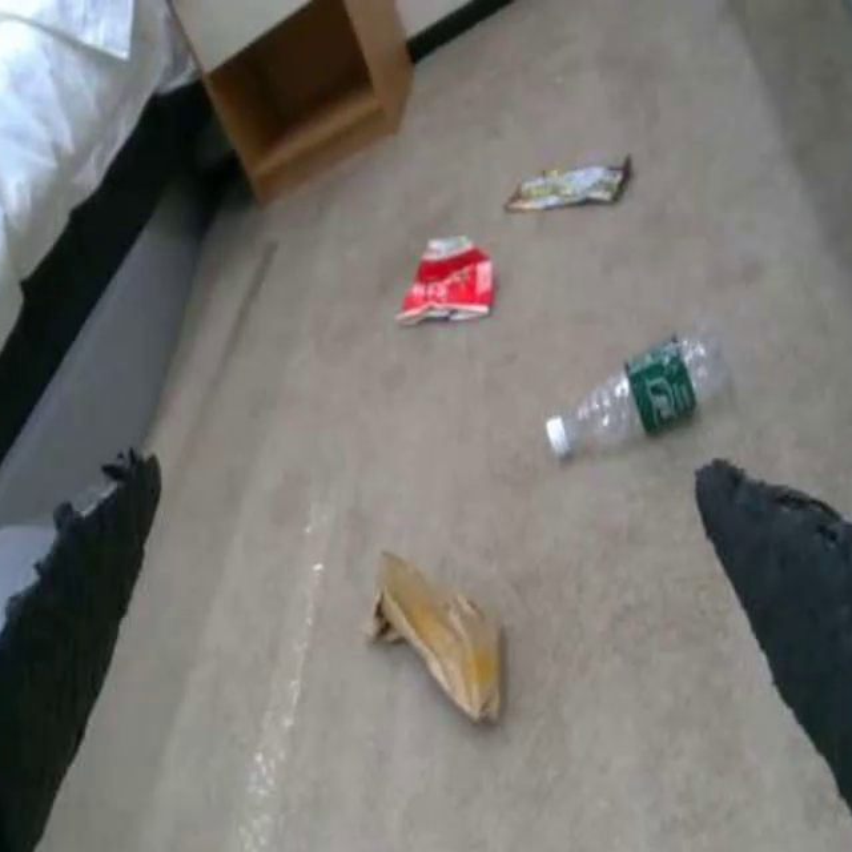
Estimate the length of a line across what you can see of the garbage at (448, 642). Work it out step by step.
Actual size ≈ 14.9 cm
Opposite edges: (378, 585), (500, 683)
Size in the image = √((500 − 378)² + (683 − 585)²) = 156 px
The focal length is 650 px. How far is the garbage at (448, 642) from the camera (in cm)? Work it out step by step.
Depth = focal length × actual size ÷ size in the image = 650 × 14.9 ÷ 156 = 62.1 cm
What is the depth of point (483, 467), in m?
0.77
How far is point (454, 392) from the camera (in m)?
0.88
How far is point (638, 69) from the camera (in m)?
1.11
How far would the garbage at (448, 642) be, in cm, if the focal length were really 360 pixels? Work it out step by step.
Depth = focal length × actual size ÷ size in the image = 360 × 14.9 ÷ 156 = 34.4 cm
